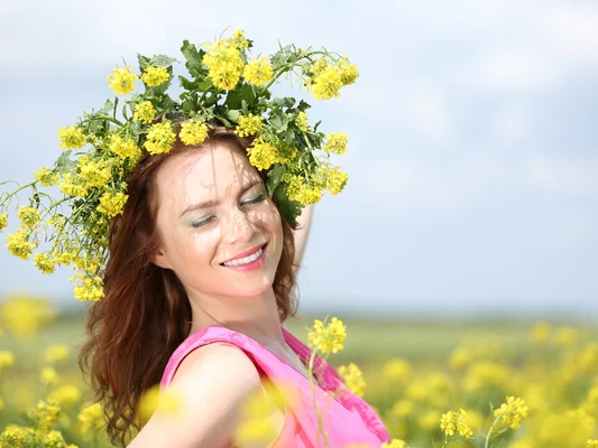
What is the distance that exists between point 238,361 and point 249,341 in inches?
4.3

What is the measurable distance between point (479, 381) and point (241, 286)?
3.01 m

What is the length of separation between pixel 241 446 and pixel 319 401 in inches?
11.2

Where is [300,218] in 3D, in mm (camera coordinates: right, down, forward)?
(4, -19, 3320)

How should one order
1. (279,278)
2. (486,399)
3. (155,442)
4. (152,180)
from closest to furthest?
(155,442)
(152,180)
(279,278)
(486,399)

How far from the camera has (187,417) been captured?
6.76 ft

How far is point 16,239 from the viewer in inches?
98.2

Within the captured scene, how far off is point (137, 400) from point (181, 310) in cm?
32

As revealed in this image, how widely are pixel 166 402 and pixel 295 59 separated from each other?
3.33 feet

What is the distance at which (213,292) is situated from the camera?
246 cm

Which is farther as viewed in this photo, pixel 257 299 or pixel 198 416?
pixel 257 299

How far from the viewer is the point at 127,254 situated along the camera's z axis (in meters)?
2.56

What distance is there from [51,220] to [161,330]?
481 mm

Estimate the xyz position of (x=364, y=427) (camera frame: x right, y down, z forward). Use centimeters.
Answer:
(18, 56, 245)

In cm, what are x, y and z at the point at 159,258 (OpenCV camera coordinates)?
(-39, 10, 254)

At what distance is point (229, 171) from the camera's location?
2364 millimetres

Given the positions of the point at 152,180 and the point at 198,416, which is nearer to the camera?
the point at 198,416

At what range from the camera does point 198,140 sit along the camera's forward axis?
229 cm

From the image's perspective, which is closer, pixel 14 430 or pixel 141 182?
pixel 141 182

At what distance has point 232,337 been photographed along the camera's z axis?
230 cm

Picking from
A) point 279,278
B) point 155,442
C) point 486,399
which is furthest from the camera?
point 486,399

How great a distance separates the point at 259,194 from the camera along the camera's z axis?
2.41 meters

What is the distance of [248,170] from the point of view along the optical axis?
94.7 inches
